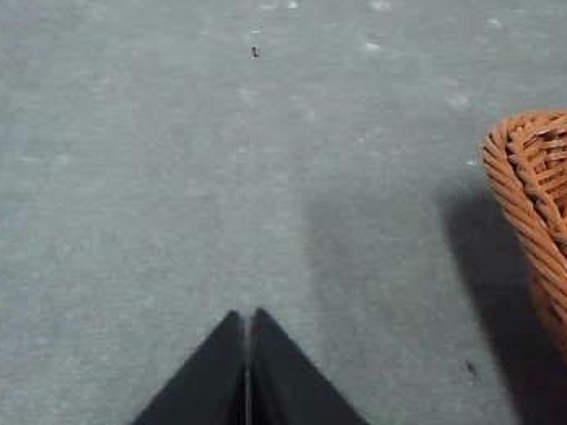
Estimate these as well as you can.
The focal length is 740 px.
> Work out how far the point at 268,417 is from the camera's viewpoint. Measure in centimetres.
9.6 centimetres.
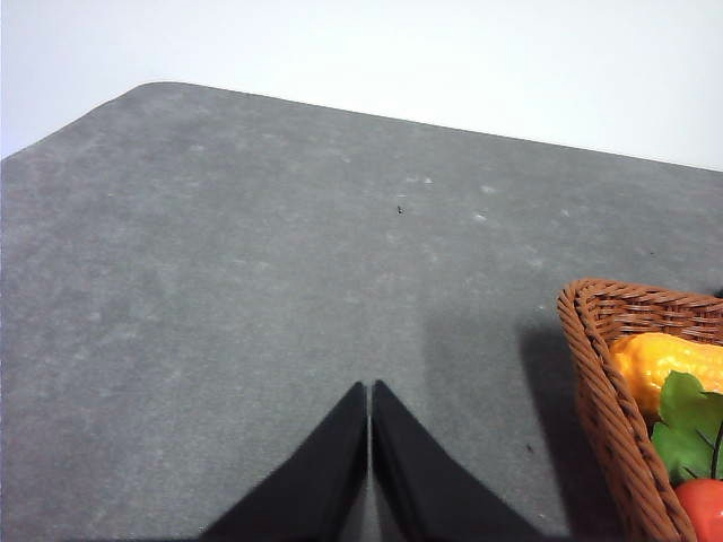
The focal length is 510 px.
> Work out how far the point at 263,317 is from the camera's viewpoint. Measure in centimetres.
32.5 centimetres.
